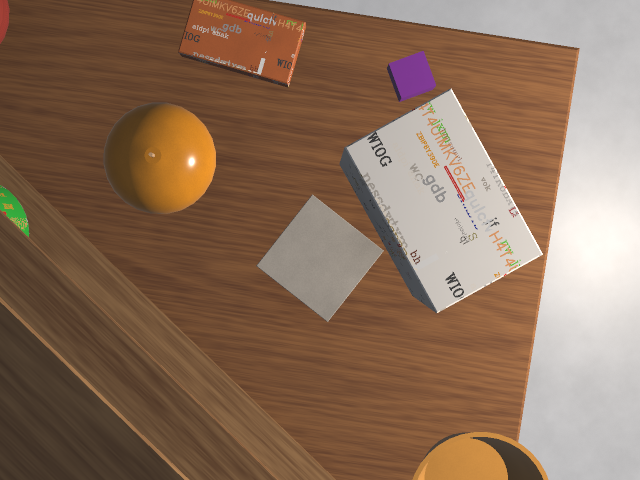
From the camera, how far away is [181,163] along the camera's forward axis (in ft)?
2.463

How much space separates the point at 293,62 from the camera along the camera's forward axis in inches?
31.15

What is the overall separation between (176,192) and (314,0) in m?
0.854

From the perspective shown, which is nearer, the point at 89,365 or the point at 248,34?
the point at 89,365

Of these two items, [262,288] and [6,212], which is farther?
[262,288]

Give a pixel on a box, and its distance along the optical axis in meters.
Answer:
[243, 39], 0.790 meters

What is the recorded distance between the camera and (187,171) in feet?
2.472

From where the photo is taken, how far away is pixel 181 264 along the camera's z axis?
815mm

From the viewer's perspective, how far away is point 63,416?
19.76 inches

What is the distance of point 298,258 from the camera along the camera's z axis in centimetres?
75.7

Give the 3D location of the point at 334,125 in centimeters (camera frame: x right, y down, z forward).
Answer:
(1.0, -7.8, 81.4)

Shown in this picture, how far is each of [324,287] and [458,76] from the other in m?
0.178

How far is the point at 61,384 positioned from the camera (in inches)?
19.75

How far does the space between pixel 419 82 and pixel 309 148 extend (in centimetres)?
8.8

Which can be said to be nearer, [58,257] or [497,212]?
[497,212]

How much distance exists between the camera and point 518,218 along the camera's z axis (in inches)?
25.33

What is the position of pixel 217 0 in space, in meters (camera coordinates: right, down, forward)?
(-0.068, -0.158, 0.790)

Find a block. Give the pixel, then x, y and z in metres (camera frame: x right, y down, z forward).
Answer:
(411, 76), at (0.060, -0.108, 0.789)

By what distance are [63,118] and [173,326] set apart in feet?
0.526
